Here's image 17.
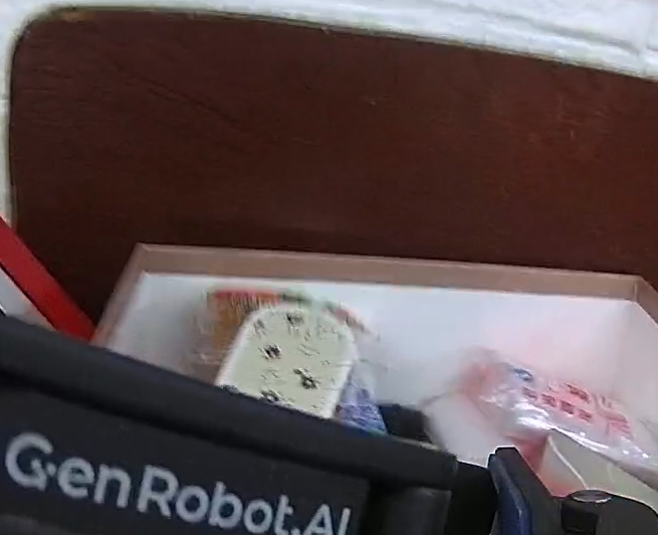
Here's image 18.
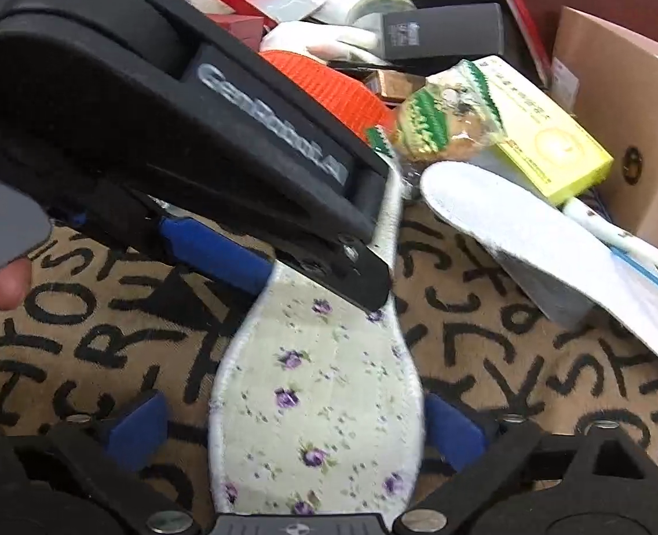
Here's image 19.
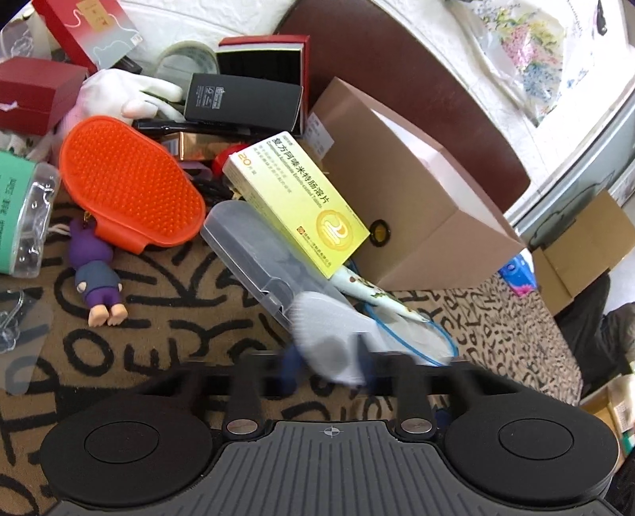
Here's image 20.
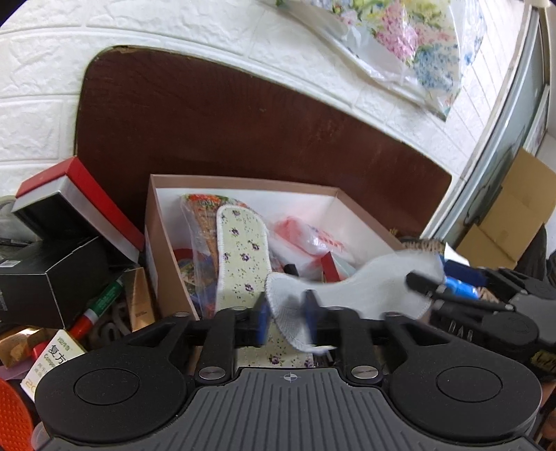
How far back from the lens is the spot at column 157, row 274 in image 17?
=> 41 cm
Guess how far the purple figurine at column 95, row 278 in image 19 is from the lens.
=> 12 cm
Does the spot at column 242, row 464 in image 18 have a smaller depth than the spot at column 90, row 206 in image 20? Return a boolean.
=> True
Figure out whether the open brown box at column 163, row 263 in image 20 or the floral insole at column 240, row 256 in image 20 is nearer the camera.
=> The open brown box
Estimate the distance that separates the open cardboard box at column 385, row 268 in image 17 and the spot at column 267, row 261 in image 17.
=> 7 cm
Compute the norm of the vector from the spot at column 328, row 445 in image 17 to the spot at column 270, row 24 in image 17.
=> 37 cm
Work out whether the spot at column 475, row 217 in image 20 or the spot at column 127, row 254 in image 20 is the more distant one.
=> The spot at column 475, row 217 in image 20
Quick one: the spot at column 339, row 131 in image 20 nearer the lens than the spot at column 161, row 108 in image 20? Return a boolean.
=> False
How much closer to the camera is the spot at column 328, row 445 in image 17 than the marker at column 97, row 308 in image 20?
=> 14 cm
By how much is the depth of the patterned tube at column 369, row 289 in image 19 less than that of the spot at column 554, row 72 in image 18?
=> 12 cm
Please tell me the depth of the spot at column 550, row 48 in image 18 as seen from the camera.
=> 39 cm
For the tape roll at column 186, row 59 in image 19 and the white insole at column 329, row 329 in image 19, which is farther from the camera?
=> The tape roll
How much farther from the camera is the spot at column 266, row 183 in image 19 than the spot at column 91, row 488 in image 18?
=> 15 cm
